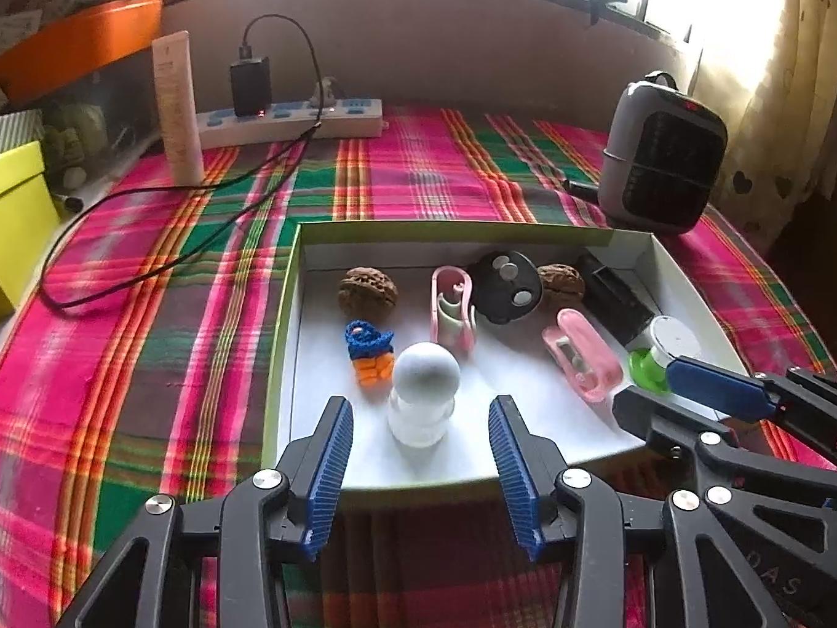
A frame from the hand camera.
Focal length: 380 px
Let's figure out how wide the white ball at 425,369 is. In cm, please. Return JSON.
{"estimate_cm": 2.6}
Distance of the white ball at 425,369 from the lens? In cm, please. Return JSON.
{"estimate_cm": 14.0}
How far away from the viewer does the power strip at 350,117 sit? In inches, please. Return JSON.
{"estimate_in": 14.4}
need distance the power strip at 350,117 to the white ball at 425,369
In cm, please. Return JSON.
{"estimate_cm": 33.1}
